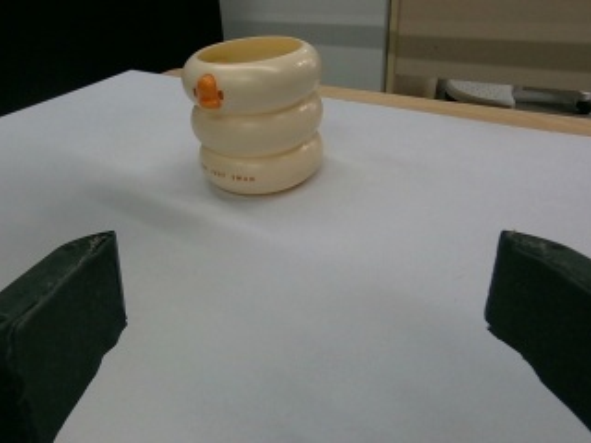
Question: From the camera, how far is the spot at column 553, row 320, in m? Leave out the unit.
Answer: 0.08

Question: Need the farther of the spot at column 163, row 23 and the spot at column 453, row 85 from the camera.
Answer: spot at column 453, row 85

Question: Does the spot at column 438, row 65 lie beyond 2 meters of the camera? (Y/N)
Answer: N

Question: Camera distance of the spot at column 342, row 72, in m? Leave out the unit.
Answer: 1.58

Question: Which is closer to where the photo was taken from, the spot at column 205, row 227 or the spot at column 457, row 34?
Answer: spot at column 205, row 227

Question: Measure how far the spot at column 438, row 65 and the spot at column 457, row 34 are from each other. I need it in m. Leave out the unit.
Answer: 0.11

Question: Distance, the spot at column 453, row 85 to the spot at column 163, row 23, in m? Leave out the unit.
Answer: 1.30

